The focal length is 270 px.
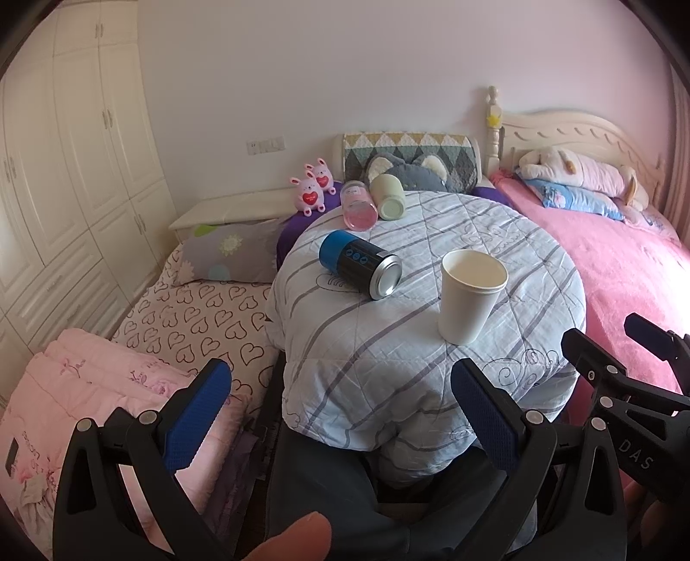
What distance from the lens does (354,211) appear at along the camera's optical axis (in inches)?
19.78

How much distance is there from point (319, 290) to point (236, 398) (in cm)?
41.3

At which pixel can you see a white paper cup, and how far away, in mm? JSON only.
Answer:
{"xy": [468, 298], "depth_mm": 235}

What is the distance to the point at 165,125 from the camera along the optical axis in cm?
137.3

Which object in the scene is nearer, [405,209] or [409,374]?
[409,374]

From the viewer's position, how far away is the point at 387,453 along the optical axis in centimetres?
40.1

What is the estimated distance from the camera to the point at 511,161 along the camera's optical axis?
1.144 metres

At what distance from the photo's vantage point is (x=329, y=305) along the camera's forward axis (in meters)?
0.361

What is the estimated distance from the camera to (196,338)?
0.923m

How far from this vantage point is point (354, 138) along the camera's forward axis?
1.220 meters

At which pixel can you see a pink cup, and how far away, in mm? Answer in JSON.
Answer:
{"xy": [358, 205], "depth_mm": 497}

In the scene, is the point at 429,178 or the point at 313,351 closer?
the point at 313,351

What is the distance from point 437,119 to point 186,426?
60.45 inches

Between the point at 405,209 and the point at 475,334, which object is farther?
the point at 405,209

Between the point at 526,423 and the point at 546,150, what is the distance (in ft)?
5.032

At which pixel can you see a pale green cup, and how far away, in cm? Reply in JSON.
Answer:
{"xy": [388, 197], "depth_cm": 51.4}

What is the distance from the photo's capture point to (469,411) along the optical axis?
3.48 inches

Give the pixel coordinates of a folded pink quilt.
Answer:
[86, 389]

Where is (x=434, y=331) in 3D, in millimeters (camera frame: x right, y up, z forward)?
(114, -57, 303)

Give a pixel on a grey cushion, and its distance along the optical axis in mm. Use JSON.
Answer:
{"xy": [406, 171], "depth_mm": 1071}

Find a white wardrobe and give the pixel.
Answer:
[65, 173]

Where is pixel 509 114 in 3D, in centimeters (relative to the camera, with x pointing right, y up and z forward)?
(91.1, 90.8, 98.6)

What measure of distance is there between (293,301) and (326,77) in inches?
52.72
